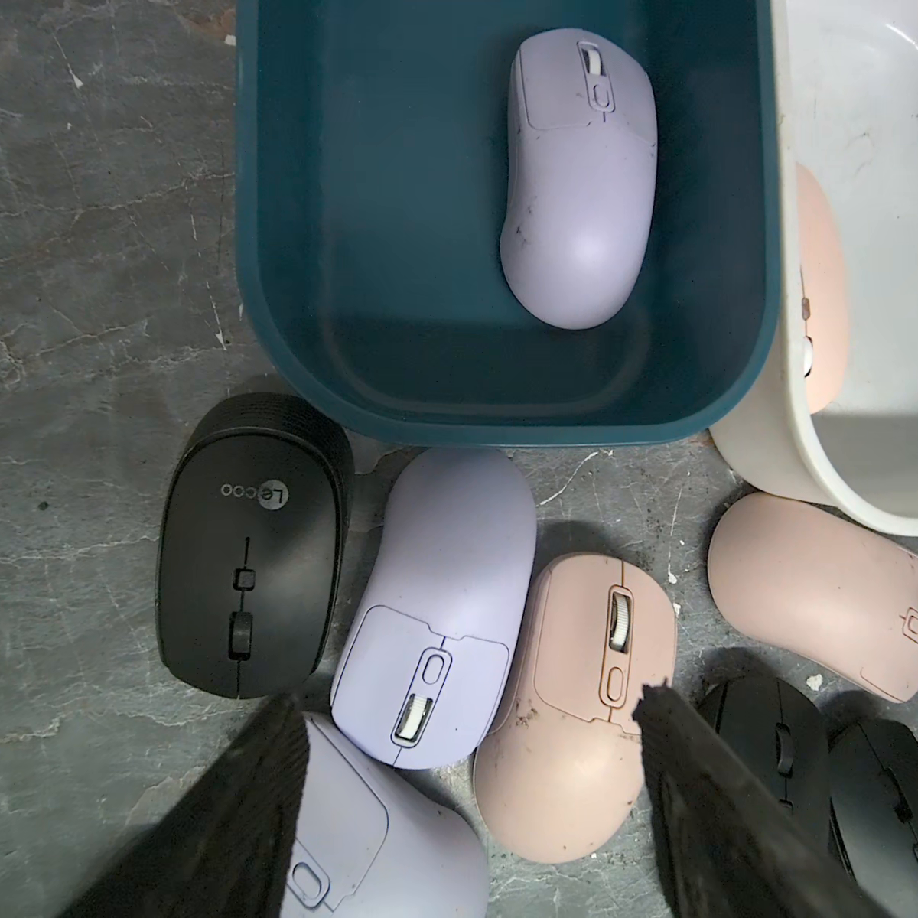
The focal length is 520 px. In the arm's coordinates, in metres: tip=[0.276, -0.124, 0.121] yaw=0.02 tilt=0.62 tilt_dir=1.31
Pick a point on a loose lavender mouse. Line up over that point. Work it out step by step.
Loose lavender mouse: at (440, 606)
Spot straight below the gripper: (431, 632)
Offset right in the picture ≈ 0.002 m
Offset up in the picture ≈ 0.007 m
Picture right, in the arm's axes = (cos(yaw), sin(yaw)) = (cos(0.02), sin(0.02)) = (1.000, 0.020)
Picture up, in the arm's axes = (-sin(yaw), cos(yaw)) = (-0.020, 1.000)
Move = offset right * picture right + offset up * picture up = 0.002 * (1.000, 0.020) + 0.007 * (-0.020, 1.000) = (0.002, 0.007) m
Target = tip + move = (0.276, -0.124) + (0.002, 0.007) = (0.278, -0.117) m
Length of the move = sqrt(0.002^2 + 0.007^2) = 0.007 m
Lined up already (within 0.02 m)? 0.007 < 0.02, so yes
